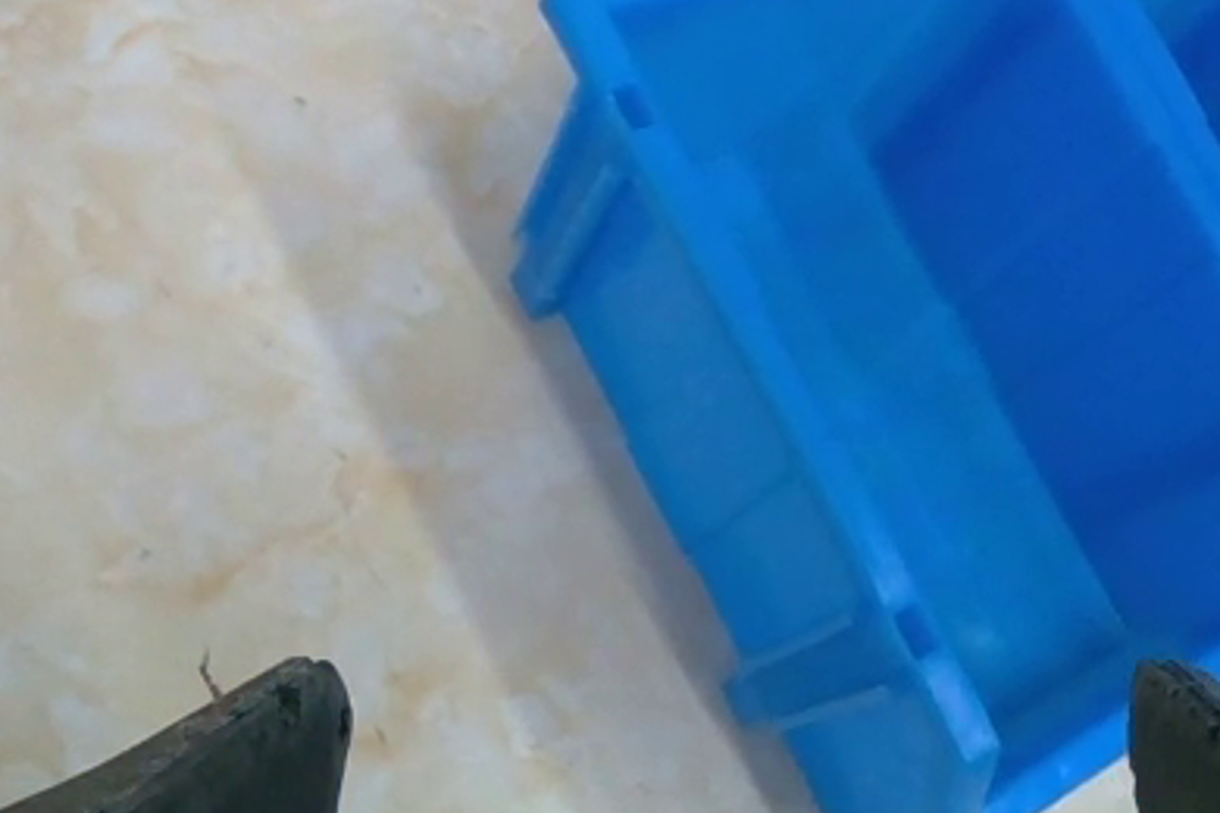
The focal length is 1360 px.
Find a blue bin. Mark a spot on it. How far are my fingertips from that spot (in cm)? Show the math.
Where the fingertips would meet: at (732, 698), depth ≈ 14.9 cm
Blue bin: at (1018, 461), depth ≈ 45.3 cm
Forward = object depth − fingertip depth = 45.3 − 14.9 = 30.4 cm
Right of the fingertips ≈ 9.6 cm
Down from the fingertips ≈ -4.0 cm
Total distance = √(forward² + right² + down²) = √(30.4² + 9.6² + (-4.0)²) = 32.1 cm
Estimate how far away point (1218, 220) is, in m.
0.363
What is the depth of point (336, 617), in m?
0.366
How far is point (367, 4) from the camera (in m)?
0.418
